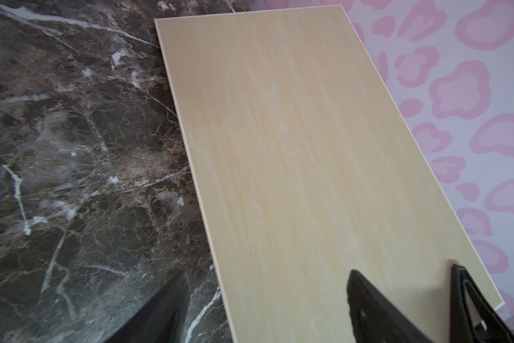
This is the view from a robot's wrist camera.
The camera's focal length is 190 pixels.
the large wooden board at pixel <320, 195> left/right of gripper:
right
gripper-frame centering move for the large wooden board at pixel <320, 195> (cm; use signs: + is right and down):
[6.5, 4.3]
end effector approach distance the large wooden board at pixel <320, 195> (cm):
13.4
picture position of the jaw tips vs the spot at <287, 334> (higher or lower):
higher
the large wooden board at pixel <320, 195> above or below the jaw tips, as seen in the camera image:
above
